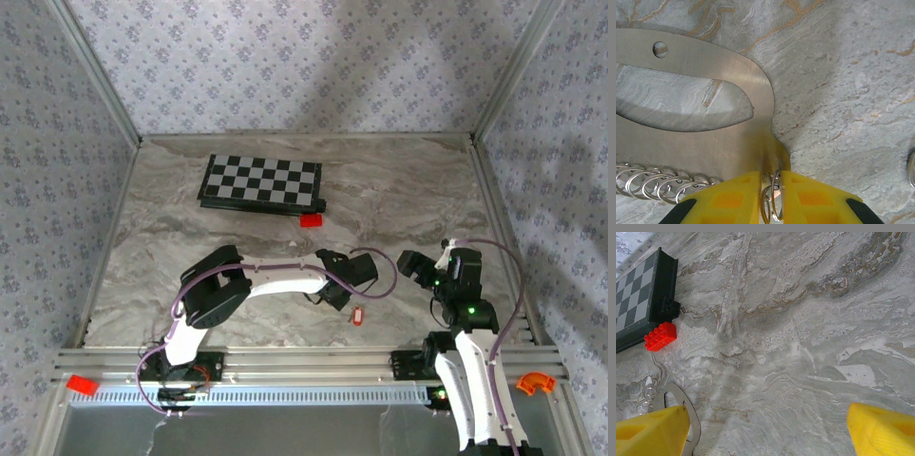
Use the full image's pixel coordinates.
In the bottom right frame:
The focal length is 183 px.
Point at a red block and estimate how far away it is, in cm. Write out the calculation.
Location: (660, 336)
Edge pixels: (645, 346), (675, 326)
Apparent span = sqrt((675 - 645)^2 + (346 - 326)^2) = 36 px
True span ≈ 6.8 cm
Distance = focal length * true span / apparent span = 183 * 6.8 / 36 = 34.6 cm
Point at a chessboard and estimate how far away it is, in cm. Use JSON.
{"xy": [637, 297], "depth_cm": 37.9}
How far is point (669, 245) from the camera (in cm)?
46.1
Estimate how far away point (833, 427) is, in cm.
17.0
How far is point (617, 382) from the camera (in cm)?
41.3
